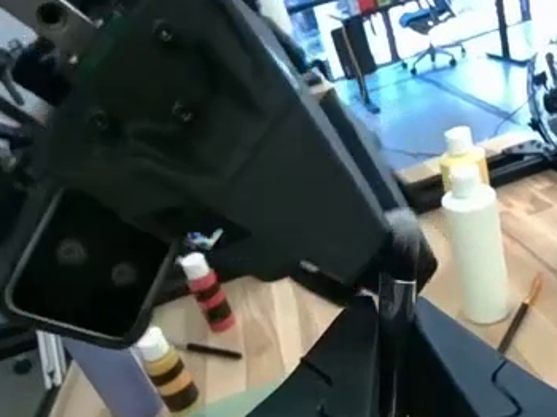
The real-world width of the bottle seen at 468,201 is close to 47mm.
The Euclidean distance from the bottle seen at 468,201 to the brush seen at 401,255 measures 391mm.
